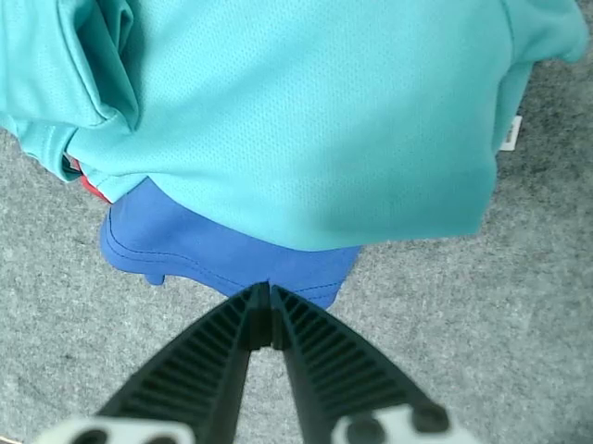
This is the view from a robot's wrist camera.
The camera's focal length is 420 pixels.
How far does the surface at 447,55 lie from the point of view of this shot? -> From the viewpoint of this photo, the surface at 447,55 is 130 mm away.
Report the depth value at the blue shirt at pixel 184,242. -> Judging by eye, the blue shirt at pixel 184,242 is 197 mm from the camera.
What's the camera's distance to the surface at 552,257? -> From the viewpoint of this photo, the surface at 552,257 is 213 mm away.
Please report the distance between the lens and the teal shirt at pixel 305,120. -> The teal shirt at pixel 305,120 lies at roughly 140 mm from the camera.
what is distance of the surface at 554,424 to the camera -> The surface at 554,424 appears at a camera distance of 222 mm.
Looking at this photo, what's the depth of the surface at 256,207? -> The surface at 256,207 sits 157 mm from the camera.
